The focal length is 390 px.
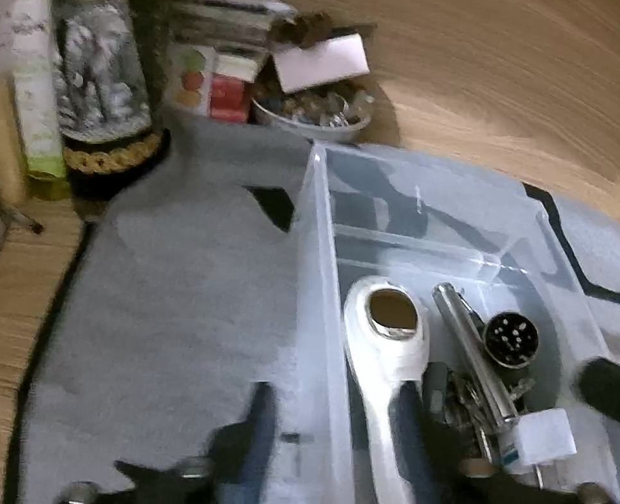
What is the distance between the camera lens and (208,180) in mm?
274

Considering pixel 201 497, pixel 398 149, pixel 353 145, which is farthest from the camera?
pixel 398 149

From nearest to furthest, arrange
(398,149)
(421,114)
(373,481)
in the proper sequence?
1. (373,481)
2. (398,149)
3. (421,114)

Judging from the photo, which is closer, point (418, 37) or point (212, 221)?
point (212, 221)

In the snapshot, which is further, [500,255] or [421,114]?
[421,114]

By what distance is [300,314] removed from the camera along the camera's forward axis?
20.9 centimetres

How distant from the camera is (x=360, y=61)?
0.943ft

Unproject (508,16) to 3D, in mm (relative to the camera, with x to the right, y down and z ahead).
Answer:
(191, -244, 307)

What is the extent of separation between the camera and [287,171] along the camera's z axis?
294 millimetres

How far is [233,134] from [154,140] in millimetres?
70

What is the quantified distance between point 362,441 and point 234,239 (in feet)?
0.469

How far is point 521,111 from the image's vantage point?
385 mm

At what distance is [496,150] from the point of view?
42.4 cm

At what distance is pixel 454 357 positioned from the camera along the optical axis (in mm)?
223

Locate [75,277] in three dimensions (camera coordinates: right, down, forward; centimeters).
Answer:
(-13.8, 1.1, 20.0)

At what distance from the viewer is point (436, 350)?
0.226 metres

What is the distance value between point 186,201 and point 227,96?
0.084 m

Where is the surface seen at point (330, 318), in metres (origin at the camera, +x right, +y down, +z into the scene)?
(0.007, 0.023, 0.135)

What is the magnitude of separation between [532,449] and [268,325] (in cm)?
15.7

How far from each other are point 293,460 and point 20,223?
24.5 centimetres

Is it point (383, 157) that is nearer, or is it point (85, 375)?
point (85, 375)

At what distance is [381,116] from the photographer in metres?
0.398

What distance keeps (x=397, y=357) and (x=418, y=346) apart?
0.013 m
